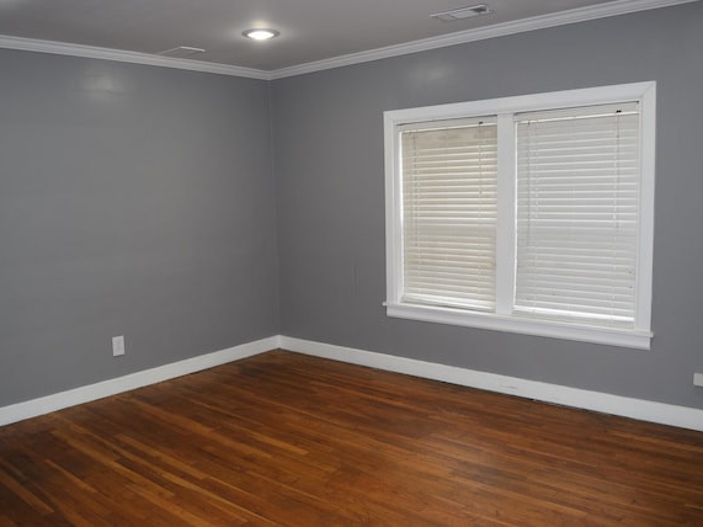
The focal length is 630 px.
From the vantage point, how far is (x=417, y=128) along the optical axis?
15.3 feet

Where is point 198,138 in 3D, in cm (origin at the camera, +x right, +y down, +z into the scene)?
(-122, -99, 501)

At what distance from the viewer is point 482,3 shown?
3528mm

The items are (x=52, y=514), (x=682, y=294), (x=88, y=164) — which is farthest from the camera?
(x=88, y=164)

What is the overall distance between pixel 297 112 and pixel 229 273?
1.48 meters

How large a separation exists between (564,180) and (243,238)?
2667 millimetres

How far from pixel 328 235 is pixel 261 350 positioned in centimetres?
121

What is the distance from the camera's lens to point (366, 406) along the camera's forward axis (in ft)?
13.9

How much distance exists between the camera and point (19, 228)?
400 centimetres

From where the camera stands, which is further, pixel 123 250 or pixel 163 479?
pixel 123 250

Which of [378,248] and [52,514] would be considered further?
[378,248]

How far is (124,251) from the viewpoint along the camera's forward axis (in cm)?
457

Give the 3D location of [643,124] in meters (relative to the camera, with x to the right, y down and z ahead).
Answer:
(1.68, -0.80, 3.68)

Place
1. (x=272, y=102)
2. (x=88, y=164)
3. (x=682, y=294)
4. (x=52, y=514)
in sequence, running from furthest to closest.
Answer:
1. (x=272, y=102)
2. (x=88, y=164)
3. (x=682, y=294)
4. (x=52, y=514)

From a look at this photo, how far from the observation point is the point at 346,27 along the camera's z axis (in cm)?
394

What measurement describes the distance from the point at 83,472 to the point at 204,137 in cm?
275

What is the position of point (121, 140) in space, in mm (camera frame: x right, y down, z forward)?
(-1656, -881, 4517)

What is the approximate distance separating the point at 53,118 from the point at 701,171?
397 cm

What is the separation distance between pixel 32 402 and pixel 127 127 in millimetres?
2001

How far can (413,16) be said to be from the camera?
12.3 feet

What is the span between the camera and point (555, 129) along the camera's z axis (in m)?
4.04

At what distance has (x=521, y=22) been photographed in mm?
3972

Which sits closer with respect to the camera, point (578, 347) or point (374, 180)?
point (578, 347)
